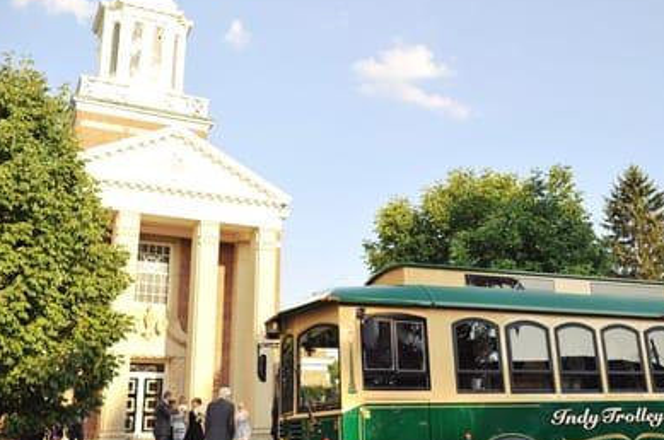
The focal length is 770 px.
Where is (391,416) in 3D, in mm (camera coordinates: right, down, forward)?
(690, 2274, 8799)

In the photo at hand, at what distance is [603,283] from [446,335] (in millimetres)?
3345

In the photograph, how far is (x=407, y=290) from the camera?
9530mm

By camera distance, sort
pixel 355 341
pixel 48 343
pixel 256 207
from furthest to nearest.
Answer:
1. pixel 256 207
2. pixel 48 343
3. pixel 355 341

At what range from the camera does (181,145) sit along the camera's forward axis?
111 ft

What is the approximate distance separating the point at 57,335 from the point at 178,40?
2768cm

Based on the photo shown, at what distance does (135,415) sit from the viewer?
32.8 meters

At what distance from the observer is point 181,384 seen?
33516 millimetres

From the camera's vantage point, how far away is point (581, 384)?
991 cm

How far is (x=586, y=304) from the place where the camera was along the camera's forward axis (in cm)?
1033

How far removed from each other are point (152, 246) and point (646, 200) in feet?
126

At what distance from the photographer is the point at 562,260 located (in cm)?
2809

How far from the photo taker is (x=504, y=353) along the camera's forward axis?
9629mm

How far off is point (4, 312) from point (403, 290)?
9.13 metres

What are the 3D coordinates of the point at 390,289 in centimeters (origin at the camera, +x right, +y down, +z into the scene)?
(72, 86, 953)

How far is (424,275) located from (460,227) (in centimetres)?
2310

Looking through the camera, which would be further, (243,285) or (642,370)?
(243,285)

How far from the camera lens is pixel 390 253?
115 feet

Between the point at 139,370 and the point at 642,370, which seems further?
the point at 139,370

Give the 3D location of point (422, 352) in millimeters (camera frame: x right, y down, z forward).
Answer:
(1093, 1598, 9206)

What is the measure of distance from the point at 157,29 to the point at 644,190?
3718cm

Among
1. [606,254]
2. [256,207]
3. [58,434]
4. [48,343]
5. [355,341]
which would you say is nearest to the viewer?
[355,341]

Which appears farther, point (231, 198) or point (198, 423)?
point (231, 198)
